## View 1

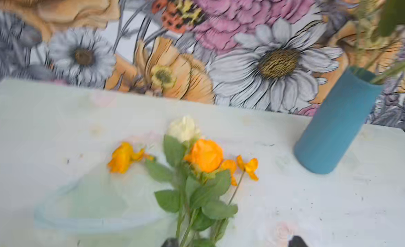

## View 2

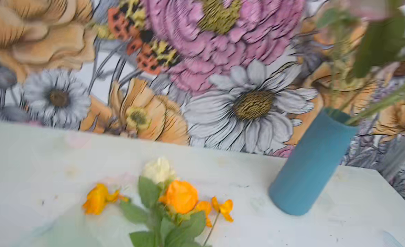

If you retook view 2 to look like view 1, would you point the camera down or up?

Down

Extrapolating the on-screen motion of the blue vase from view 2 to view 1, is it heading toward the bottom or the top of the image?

The top

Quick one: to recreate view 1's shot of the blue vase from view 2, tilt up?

No

